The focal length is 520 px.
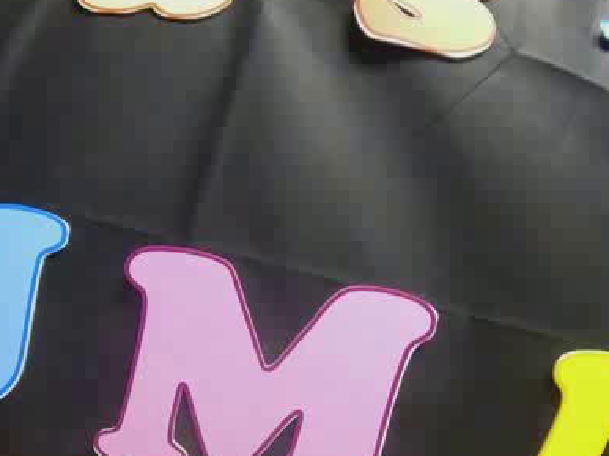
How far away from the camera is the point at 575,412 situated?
21.29 inches

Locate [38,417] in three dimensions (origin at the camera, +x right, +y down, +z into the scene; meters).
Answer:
(-0.321, 0.257, 0.509)

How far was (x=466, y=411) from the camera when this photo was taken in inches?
21.15

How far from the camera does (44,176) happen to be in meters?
0.576

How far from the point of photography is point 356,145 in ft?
1.986

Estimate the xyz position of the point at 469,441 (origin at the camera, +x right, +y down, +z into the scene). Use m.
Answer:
(0.204, 0.281, 0.529)

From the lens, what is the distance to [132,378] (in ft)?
1.710

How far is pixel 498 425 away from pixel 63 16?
0.870m

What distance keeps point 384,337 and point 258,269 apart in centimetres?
16.6

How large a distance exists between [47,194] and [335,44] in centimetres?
43.6

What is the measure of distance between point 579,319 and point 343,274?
1.047 feet

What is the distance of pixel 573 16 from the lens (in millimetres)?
686

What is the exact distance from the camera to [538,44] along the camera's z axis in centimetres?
66.3

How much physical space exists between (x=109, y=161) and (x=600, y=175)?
0.653 meters

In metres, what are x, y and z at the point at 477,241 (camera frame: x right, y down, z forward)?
(0.209, 0.015, 0.584)

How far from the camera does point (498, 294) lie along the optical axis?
0.571 meters

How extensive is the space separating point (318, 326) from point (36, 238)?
1.185 ft

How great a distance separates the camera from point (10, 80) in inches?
23.64
